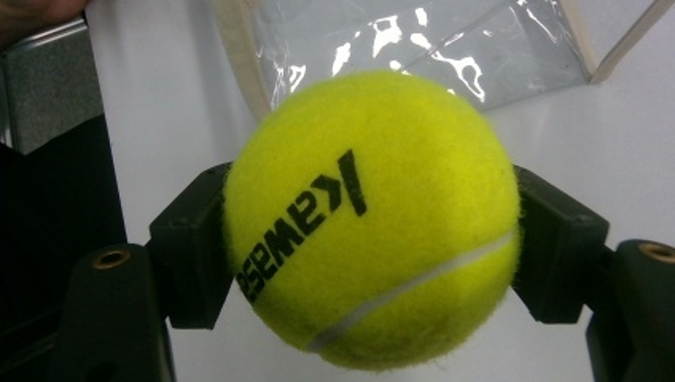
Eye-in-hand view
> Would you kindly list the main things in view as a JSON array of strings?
["yellow tennis ball", "black gripper jaws", "clear plastic item with beige edging", "white surface"]
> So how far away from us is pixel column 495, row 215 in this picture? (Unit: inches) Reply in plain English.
Measured from the camera, pixel column 495, row 215 is 2.6 inches away.
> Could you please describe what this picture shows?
A gripper's two black jaws are holding a yellow tennis ball with black lettering above a white surface, with a clear plastic item with beige edging lying behind it.
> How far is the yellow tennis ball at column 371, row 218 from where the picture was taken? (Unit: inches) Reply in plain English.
The distance from the camera to the yellow tennis ball at column 371, row 218 is 2.5 inches.
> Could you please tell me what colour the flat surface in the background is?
The surface is white.
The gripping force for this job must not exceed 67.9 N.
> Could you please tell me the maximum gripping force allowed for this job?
The maximum gripping force allowed is 67.9 N.
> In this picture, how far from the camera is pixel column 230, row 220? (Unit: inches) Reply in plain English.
In this image, the depth of pixel column 230, row 220 is roughly 3.1 inches.
